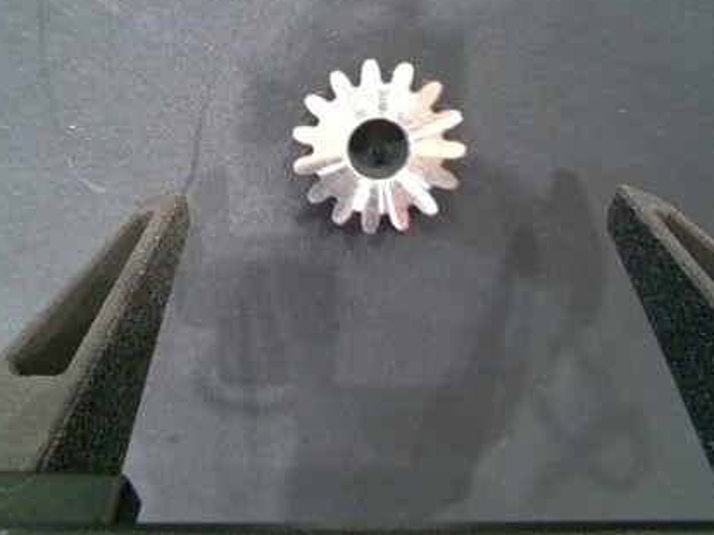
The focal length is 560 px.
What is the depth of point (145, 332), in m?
0.100
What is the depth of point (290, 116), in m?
0.160
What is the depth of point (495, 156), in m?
0.161
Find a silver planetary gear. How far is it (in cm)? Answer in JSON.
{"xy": [380, 152], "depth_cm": 14.5}
